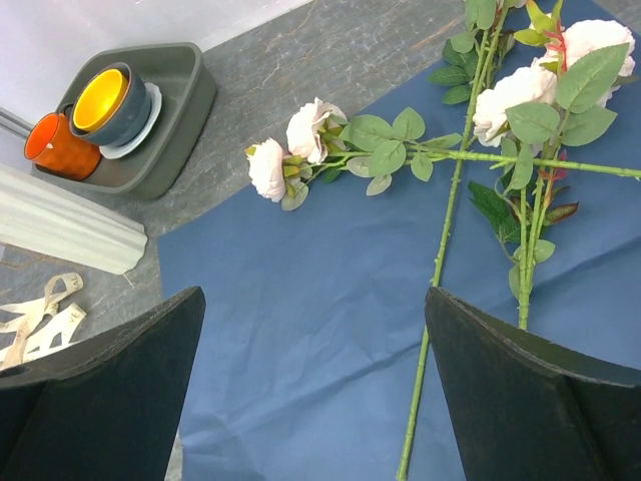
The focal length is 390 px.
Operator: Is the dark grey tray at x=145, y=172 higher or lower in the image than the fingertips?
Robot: higher
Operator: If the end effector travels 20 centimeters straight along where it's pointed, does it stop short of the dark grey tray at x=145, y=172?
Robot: yes
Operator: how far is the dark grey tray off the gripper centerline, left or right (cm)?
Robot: left: 22.5 centimeters
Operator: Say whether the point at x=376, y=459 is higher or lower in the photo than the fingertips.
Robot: lower
